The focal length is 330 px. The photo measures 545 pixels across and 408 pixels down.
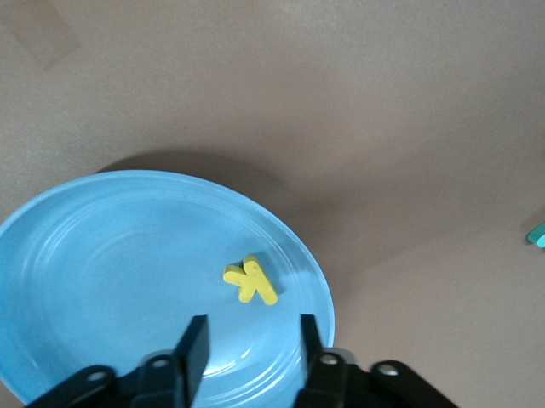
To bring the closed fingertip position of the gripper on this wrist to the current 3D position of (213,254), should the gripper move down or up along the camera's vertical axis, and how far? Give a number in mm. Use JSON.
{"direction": "up", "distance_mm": 35}

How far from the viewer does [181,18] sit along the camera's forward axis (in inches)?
6.00

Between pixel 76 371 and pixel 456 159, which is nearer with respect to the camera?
pixel 456 159

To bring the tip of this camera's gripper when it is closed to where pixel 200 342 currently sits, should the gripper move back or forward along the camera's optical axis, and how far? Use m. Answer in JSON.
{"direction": "back", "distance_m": 0.021}

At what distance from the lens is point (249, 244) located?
18.9 centimetres

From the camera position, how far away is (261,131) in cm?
17.3

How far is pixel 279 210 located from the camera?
189 mm

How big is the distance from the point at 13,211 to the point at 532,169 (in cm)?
29.5

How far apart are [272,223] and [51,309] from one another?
146mm

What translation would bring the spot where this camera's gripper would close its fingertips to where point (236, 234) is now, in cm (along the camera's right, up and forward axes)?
(-1.2, 4.7, 2.2)

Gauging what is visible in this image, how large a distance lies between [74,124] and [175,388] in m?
0.141

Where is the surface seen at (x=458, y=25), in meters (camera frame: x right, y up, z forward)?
(0.089, 0.089, 0.159)

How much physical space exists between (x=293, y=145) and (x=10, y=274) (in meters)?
0.171

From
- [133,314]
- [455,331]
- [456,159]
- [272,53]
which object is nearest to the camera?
[272,53]

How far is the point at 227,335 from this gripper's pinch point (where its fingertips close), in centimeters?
5.7

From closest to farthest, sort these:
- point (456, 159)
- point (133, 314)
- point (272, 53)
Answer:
1. point (272, 53)
2. point (456, 159)
3. point (133, 314)

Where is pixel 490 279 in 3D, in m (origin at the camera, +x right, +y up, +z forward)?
(0.141, -0.047, 0.213)

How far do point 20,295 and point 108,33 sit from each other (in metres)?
0.153

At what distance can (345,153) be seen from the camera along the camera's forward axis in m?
0.179

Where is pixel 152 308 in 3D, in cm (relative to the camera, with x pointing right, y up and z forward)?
(-7.6, -6.3, 20.4)

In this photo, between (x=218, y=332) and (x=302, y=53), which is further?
(x=218, y=332)

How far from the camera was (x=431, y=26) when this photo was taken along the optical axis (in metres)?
0.159

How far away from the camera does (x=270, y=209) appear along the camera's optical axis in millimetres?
189

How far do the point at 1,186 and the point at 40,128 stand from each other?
0.042 meters

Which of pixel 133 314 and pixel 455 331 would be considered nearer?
pixel 133 314

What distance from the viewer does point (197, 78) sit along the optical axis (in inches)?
6.38

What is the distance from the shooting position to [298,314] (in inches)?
8.06
